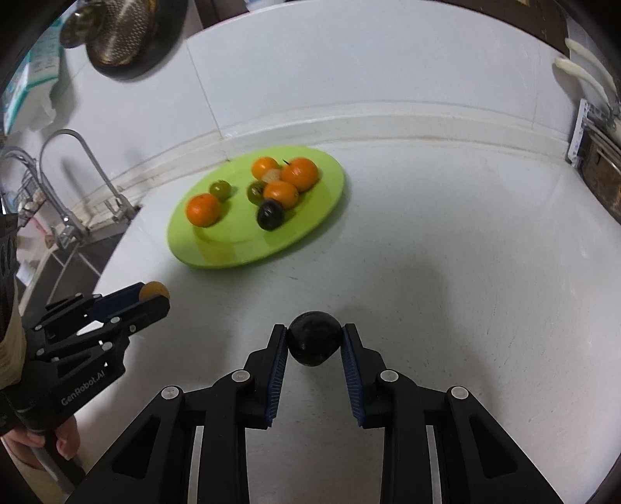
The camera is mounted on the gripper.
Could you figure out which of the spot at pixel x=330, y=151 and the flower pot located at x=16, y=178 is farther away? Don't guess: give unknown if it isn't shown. unknown
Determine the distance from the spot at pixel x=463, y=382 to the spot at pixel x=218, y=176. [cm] 36.9
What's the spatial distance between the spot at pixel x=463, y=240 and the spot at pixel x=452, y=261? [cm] 3.0
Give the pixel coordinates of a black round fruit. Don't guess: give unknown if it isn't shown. x=314, y=343
